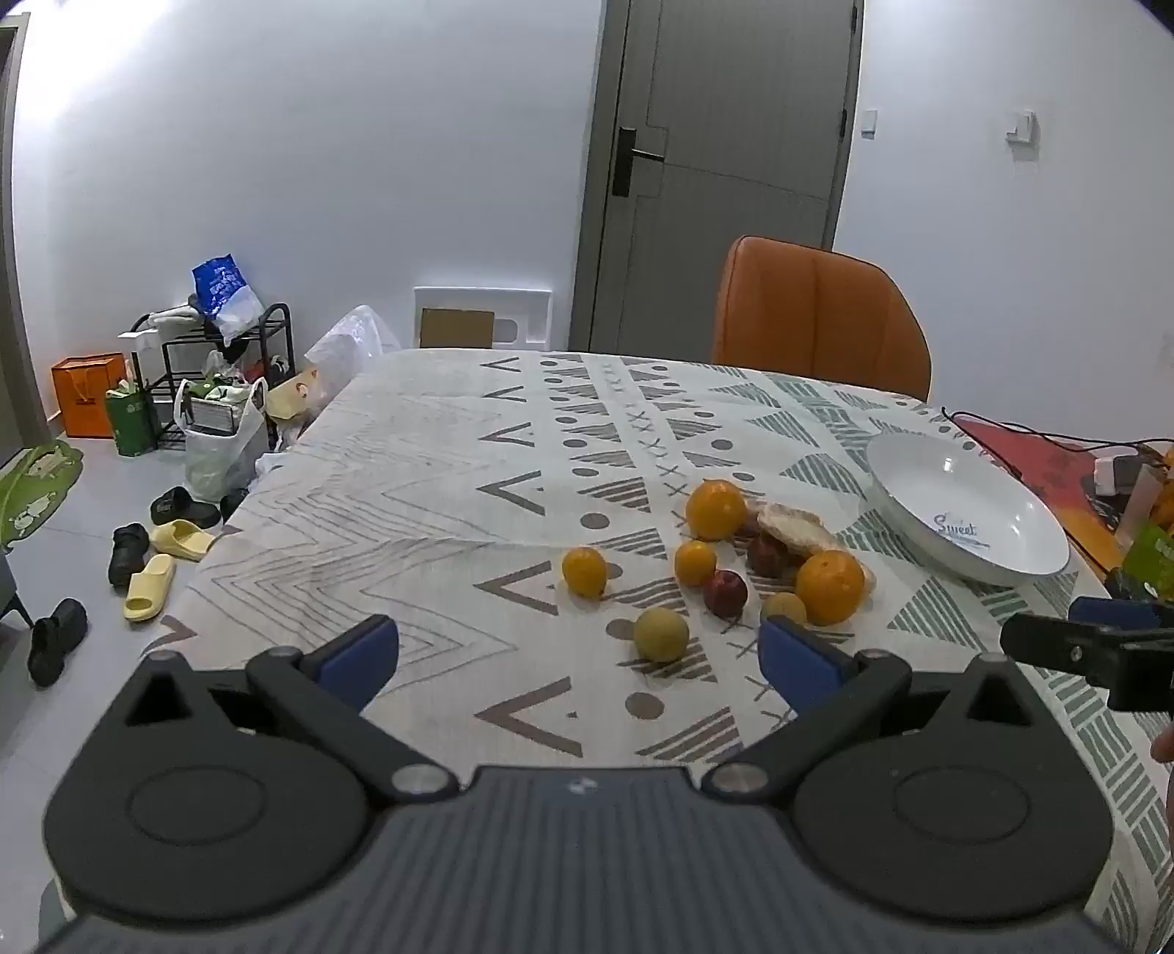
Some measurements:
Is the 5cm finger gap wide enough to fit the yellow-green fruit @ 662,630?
Yes
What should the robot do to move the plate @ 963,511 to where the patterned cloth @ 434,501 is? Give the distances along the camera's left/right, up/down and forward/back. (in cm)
44.0cm left; 1.2cm up; 6.4cm back
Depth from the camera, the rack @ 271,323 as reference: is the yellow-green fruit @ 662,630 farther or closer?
Closer
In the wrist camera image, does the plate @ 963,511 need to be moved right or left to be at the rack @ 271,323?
Left
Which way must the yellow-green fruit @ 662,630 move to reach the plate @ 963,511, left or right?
Right
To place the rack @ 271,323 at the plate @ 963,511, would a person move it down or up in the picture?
Down
